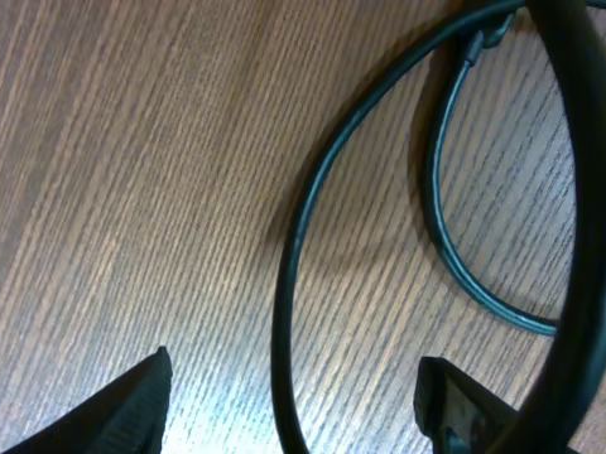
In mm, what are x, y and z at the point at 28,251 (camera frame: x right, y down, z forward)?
(-100, 9, 147)

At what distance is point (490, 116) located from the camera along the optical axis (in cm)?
12.8

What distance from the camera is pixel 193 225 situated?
14.0 centimetres

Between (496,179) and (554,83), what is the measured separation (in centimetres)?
3.4

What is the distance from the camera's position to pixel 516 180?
12.8cm

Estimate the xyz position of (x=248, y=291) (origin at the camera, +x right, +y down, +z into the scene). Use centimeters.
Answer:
(-1.9, 2.2, 13.9)

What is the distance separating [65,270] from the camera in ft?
0.478

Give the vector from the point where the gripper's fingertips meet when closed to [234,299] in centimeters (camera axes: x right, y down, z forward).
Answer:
(-2.2, -1.0, 4.5)

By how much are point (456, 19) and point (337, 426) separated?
13.6cm

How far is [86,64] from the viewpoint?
0.140 metres

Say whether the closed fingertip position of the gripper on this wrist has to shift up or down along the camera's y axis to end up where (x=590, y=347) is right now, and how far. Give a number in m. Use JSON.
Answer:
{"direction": "up", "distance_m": 0.021}

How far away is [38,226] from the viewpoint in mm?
146

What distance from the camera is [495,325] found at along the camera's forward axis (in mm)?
132

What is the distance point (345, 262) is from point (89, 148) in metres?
0.098

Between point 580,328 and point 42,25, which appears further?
point 42,25

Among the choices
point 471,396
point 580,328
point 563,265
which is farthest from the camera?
point 563,265

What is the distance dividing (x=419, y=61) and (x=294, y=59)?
0.130 ft

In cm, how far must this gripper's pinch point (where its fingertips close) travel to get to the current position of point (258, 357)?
4.9

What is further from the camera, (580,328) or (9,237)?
(9,237)

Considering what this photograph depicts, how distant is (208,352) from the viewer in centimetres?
14.2

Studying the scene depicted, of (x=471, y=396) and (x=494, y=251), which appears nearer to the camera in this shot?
(x=471, y=396)

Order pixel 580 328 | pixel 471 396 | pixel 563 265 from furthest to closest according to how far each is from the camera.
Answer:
pixel 563 265, pixel 471 396, pixel 580 328

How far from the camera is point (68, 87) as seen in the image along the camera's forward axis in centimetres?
14.1

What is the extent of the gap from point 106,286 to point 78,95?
0.223 feet

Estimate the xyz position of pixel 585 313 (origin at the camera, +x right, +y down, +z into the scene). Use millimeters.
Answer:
(31, 10, 45)

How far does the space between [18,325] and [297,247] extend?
0.358ft

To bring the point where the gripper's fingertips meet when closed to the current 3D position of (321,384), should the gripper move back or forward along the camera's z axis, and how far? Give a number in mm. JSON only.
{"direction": "forward", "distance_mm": 44}
